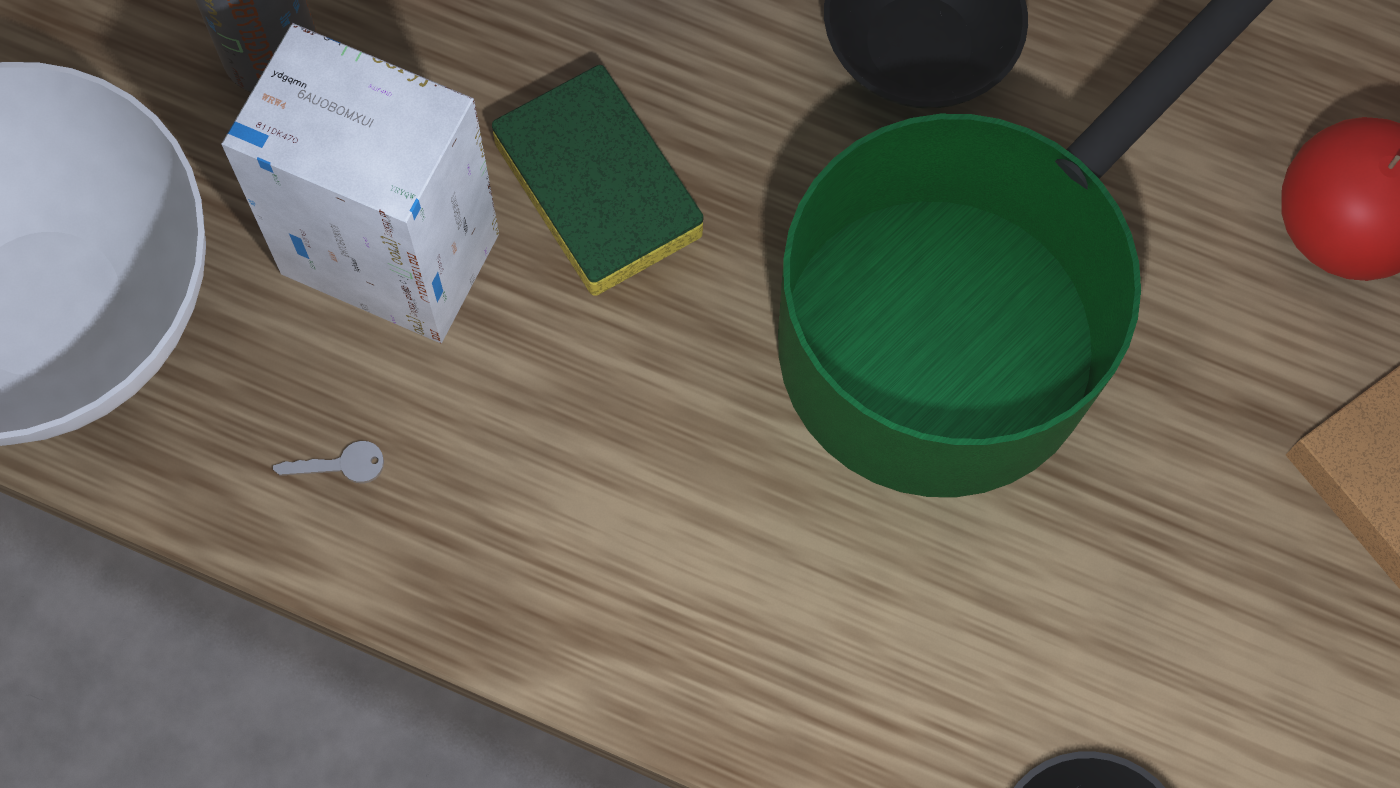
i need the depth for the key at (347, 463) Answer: 103.1 cm
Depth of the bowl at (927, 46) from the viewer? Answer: 111.3 cm
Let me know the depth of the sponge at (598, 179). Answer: 106.1 cm
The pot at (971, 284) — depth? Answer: 106.8 cm
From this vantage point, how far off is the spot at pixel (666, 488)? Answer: 103.3 cm
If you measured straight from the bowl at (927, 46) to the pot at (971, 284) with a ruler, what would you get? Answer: 14.0 cm
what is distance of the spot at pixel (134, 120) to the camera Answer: 102.5 cm
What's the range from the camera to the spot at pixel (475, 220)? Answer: 102.0 cm
